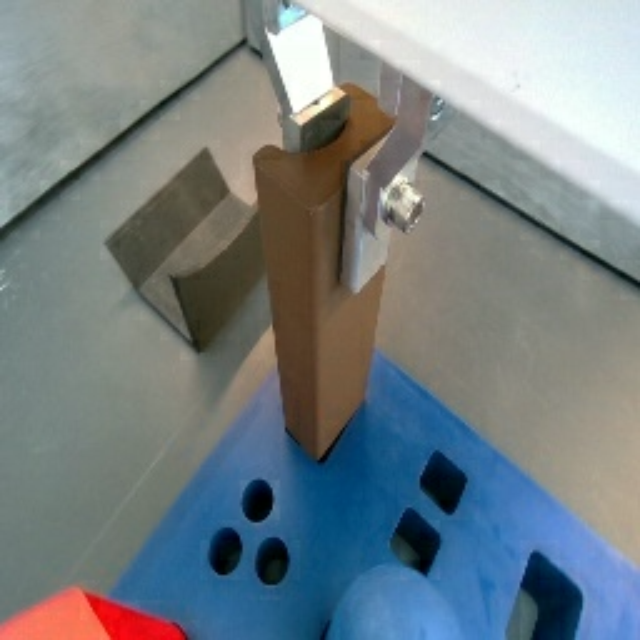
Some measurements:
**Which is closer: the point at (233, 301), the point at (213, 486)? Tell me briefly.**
the point at (213, 486)

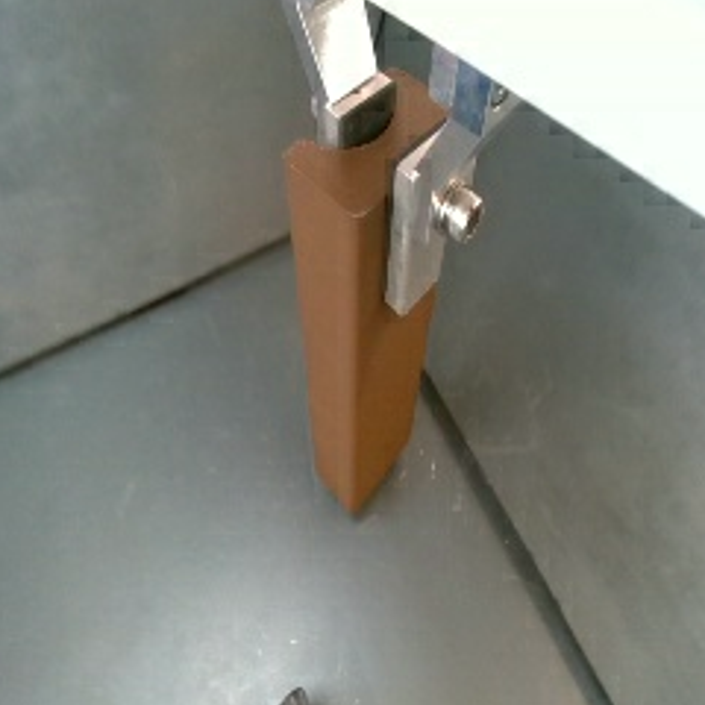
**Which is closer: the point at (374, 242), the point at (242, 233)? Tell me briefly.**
the point at (374, 242)

